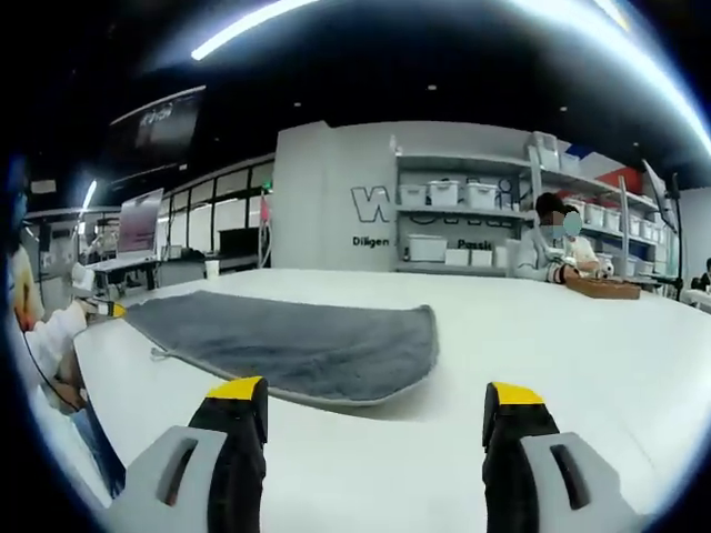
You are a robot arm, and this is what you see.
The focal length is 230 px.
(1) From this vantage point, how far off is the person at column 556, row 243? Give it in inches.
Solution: 47.0 in.
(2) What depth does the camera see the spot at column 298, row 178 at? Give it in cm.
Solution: 283.4 cm.
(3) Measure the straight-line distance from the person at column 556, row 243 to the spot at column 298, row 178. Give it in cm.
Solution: 293.8 cm.
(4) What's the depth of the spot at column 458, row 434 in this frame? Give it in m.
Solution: 0.157 m.
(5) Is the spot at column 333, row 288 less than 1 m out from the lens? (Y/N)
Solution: Y.
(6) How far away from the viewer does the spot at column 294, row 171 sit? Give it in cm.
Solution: 282.6 cm.
